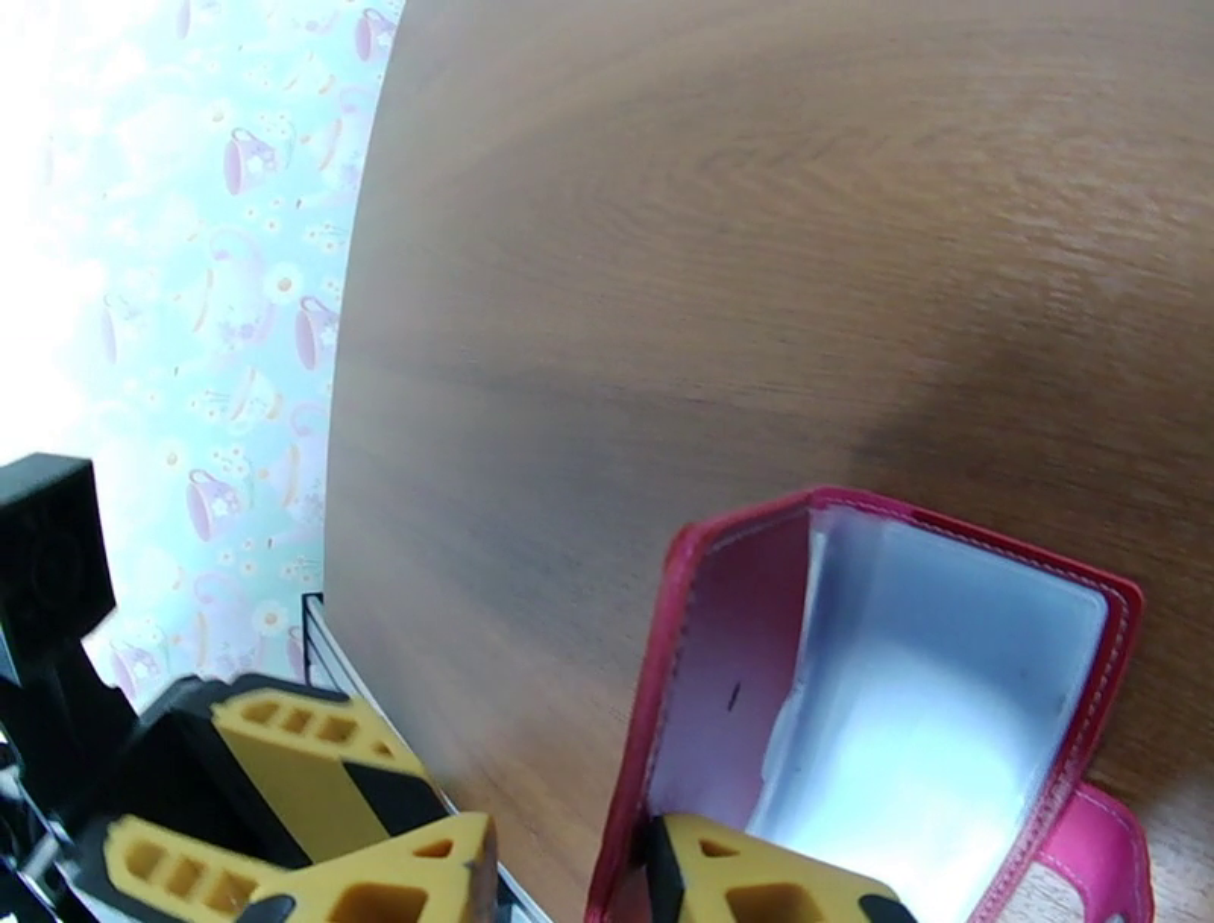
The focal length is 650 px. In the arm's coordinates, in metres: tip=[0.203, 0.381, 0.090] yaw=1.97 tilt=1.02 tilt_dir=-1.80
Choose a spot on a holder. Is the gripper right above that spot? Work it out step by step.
Holder: pixel (926, 683)
Going straight down, the gripper lands at: (701, 787)
Gap right in the image ≈ 0.016 m
Gap up in the image ≈ 0.009 m
Image right, in the arm's axes = (cos(yaw), sin(yaw)) = (cos(1.97), sin(1.97)) = (-0.389, 0.921)
Image up, in the arm's axes = (-sin(yaw), cos(yaw)) = (-0.921, -0.389)
Move = gap right · image right + gap up · image up = 0.016 · (-0.389, 0.921) + 0.009 · (-0.921, -0.389) = (-0.015, 0.011) m
Goal = tip + move = (0.203, 0.381) + (-0.015, 0.011) = (0.188, 0.392) m
Distance to move = √((-0.015)² + 0.011²) = 0.019 m
Lined up (within 0.02 m)? 0.019 < 0.02, so yes
